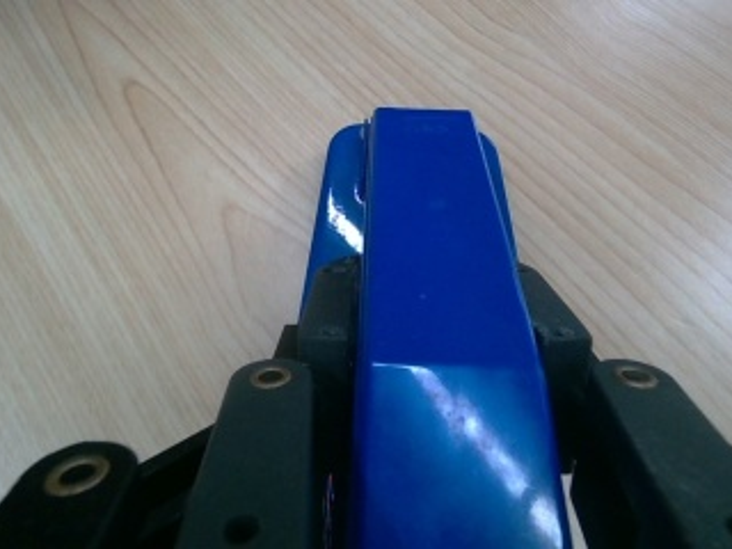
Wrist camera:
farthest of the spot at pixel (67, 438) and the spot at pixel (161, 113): The spot at pixel (161, 113)
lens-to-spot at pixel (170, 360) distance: 11.9 cm
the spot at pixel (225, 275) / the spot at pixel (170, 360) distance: 2.5 cm
